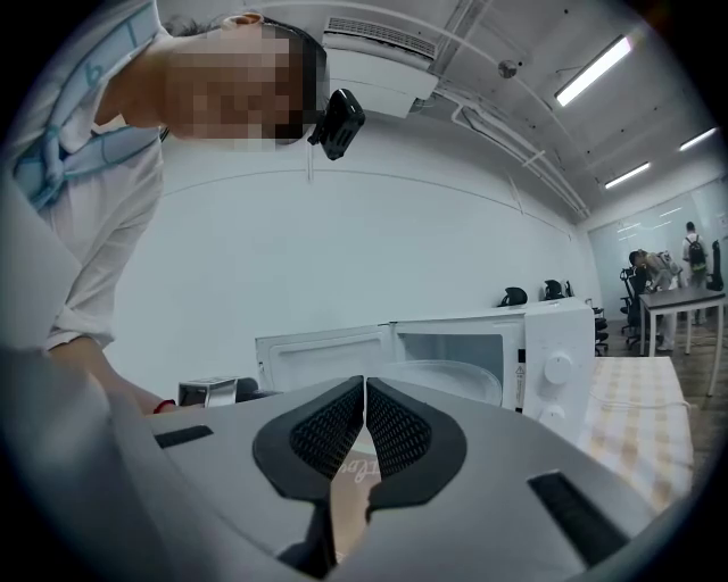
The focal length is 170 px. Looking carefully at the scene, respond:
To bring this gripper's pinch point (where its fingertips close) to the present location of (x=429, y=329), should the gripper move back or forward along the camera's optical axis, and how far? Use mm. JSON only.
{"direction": "forward", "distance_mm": 264}

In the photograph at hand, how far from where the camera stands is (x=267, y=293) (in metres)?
0.899

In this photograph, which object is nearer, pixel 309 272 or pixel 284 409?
pixel 284 409

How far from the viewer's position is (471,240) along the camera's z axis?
134.9 centimetres

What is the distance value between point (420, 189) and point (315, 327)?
1.355 m

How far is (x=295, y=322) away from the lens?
0.913 meters

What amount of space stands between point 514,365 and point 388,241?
1032mm

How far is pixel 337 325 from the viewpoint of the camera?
96.8cm

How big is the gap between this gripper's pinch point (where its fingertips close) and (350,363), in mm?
345

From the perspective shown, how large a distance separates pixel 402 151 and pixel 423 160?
229 mm

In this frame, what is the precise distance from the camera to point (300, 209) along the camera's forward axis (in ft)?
3.361

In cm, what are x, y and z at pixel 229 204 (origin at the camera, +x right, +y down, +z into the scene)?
(-91.9, -59.0, 91.4)

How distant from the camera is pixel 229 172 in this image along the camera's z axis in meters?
0.945

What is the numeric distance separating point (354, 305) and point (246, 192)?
3.532ft

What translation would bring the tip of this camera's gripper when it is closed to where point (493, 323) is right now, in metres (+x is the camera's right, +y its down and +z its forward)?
(0.224, 0.002, 0.143)

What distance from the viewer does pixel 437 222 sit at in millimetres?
1279

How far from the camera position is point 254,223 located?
36.91 inches

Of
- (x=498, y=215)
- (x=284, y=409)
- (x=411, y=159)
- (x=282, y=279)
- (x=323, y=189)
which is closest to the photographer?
(x=284, y=409)

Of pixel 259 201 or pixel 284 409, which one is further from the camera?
pixel 259 201

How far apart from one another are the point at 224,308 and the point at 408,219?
135.2 cm

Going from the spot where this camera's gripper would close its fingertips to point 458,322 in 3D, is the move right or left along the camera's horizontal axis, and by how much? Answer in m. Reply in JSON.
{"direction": "right", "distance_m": 0.189}

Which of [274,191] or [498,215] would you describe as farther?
[498,215]

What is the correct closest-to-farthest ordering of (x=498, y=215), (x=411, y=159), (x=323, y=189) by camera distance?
1. (x=323, y=189)
2. (x=411, y=159)
3. (x=498, y=215)

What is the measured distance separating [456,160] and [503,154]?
1.490 m

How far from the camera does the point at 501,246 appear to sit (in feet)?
4.797

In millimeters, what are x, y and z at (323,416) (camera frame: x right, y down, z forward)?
(-19, 58, 68)

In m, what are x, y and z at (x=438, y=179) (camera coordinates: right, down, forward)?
(0.692, -1.056, 1.382)
